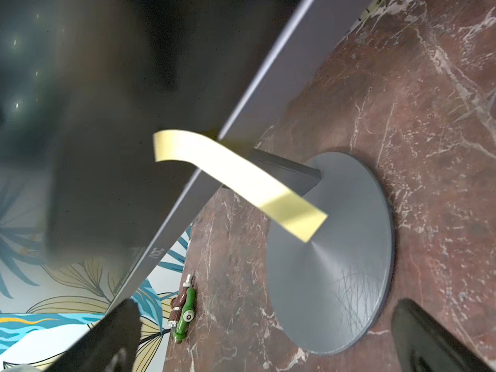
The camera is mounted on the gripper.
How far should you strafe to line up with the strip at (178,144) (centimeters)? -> About 3.7cm to the left, I think.
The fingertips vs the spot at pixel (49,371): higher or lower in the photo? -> The fingertips are higher in the photo.
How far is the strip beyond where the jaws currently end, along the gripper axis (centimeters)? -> The strip is 4.0cm ahead.
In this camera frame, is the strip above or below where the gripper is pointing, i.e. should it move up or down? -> Go up.
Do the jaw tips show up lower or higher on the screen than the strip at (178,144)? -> In the frame, the jaw tips appear lower than the strip at (178,144).
